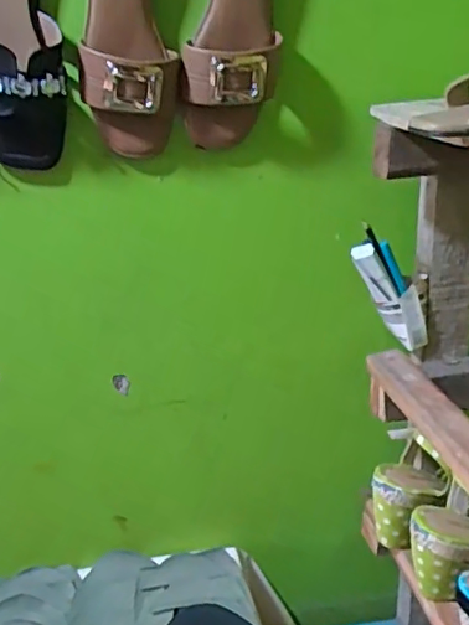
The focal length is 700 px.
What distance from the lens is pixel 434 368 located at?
83.3 cm

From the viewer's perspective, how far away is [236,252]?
82.2cm

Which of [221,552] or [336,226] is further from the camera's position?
[221,552]

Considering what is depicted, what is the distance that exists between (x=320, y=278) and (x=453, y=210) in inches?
6.67

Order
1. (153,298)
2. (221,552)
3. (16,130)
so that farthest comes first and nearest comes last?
(221,552), (153,298), (16,130)

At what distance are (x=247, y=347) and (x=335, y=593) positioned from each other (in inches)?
15.93

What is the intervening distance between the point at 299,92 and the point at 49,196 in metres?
0.291

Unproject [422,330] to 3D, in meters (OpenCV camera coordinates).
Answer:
(0.213, 0.021, 0.805)

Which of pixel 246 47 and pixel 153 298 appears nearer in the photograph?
pixel 246 47

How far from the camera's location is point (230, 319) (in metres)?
0.855

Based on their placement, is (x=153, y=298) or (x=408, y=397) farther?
(x=153, y=298)

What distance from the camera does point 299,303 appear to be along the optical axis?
0.859 metres

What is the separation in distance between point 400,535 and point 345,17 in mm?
553

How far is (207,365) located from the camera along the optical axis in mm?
874

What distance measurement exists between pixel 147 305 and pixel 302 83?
0.979 feet

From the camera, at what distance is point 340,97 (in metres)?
0.779

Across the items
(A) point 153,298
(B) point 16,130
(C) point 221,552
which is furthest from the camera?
(C) point 221,552

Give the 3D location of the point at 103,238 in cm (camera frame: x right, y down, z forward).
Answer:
(-14.8, -8.3, 79.1)

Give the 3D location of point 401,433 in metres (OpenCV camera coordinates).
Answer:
(0.188, 0.137, 0.791)

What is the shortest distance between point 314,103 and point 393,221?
0.164m

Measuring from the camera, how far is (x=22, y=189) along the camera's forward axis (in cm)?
75.7

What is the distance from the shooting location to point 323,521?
0.967 meters

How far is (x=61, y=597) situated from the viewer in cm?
87.9
